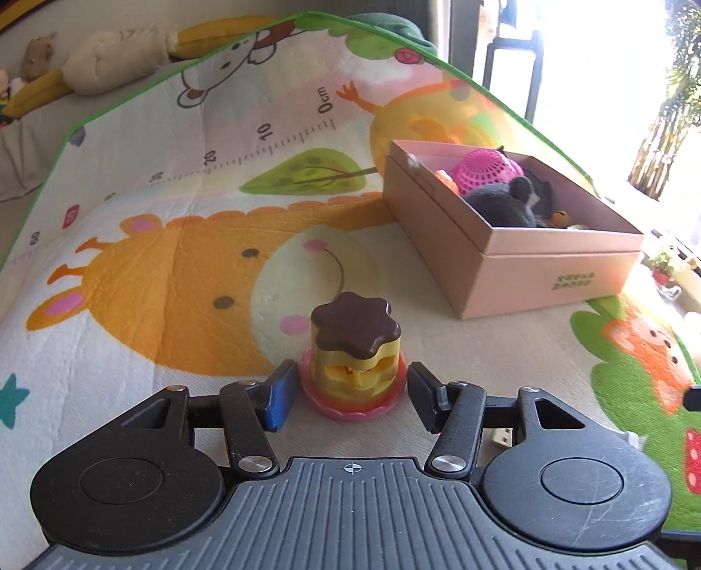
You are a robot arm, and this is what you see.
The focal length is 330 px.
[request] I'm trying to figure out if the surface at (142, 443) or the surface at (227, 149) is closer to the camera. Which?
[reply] surface at (142, 443)
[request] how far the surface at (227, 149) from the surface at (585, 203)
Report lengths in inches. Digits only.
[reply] 20.1
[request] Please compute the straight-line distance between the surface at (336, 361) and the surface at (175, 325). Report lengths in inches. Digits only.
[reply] 5.0
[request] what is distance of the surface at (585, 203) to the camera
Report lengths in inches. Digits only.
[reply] 10.9
